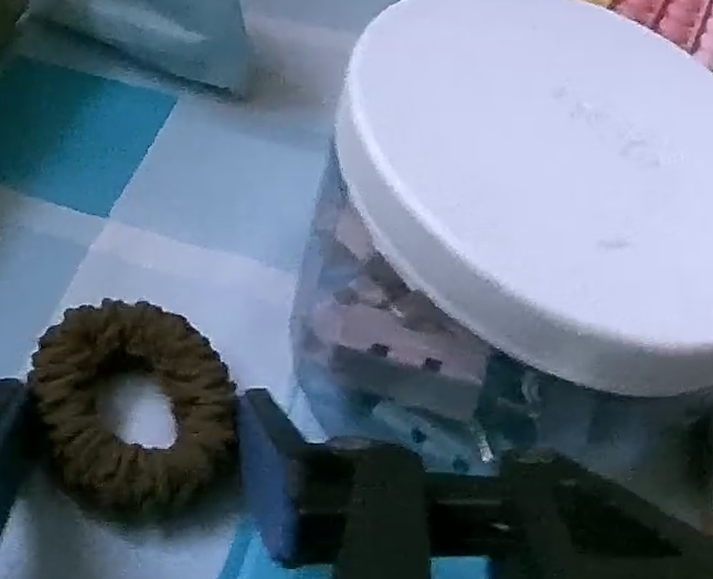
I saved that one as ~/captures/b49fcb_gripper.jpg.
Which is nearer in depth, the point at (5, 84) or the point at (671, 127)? the point at (671, 127)
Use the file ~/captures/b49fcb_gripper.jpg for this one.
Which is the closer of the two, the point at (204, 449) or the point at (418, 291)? the point at (418, 291)
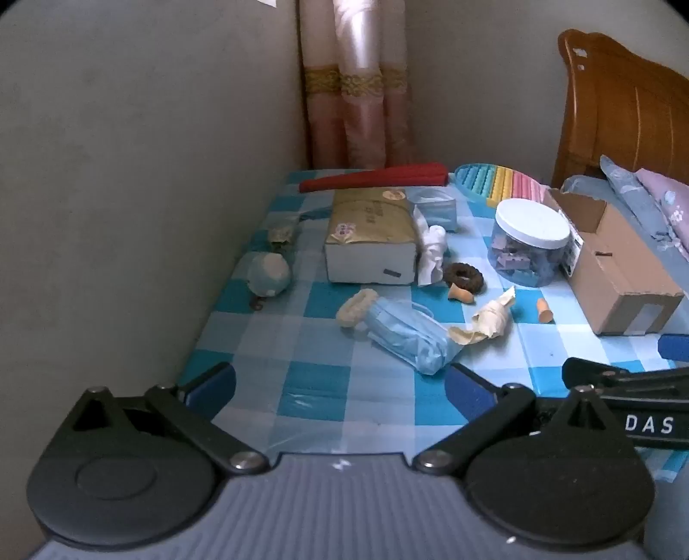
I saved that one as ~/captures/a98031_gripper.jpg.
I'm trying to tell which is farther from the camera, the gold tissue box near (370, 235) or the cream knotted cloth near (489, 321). the gold tissue box
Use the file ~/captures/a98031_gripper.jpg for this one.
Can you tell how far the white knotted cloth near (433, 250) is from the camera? roughly 362 millimetres
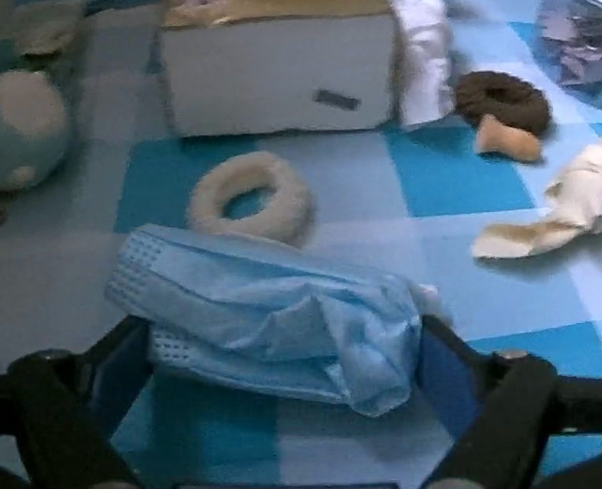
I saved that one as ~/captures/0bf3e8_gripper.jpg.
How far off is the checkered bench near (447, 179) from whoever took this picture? roughly 239 millimetres
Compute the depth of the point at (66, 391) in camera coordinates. roughly 89 millimetres
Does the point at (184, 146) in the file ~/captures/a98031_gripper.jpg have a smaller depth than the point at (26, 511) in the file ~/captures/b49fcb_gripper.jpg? no
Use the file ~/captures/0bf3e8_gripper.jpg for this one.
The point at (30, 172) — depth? roughly 207 millimetres
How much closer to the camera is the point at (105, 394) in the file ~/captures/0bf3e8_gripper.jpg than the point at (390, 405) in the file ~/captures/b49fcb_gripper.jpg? 45 millimetres
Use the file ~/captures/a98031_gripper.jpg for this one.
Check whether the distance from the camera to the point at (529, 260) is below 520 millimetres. yes
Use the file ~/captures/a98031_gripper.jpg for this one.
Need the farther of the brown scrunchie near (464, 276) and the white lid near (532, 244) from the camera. the brown scrunchie
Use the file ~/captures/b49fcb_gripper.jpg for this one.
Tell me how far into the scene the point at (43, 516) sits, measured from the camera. roughly 150 millimetres
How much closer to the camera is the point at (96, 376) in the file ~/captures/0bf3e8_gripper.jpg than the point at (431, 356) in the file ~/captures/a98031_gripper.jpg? 148 millimetres
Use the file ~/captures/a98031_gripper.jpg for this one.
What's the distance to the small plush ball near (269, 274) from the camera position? roughly 329 millimetres
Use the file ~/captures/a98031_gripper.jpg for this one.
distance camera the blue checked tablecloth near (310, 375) roughly 278 millimetres
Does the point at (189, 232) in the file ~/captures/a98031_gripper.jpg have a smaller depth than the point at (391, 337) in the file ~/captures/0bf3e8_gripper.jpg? no
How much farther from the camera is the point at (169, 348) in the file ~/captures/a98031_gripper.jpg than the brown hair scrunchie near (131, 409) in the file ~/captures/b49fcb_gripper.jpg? 110 millimetres
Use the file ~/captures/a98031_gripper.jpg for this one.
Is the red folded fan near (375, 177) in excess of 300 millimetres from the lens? yes
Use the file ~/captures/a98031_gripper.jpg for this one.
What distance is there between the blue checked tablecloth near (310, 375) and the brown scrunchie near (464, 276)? roughly 213 millimetres
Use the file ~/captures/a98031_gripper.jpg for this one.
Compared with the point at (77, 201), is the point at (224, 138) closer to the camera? no
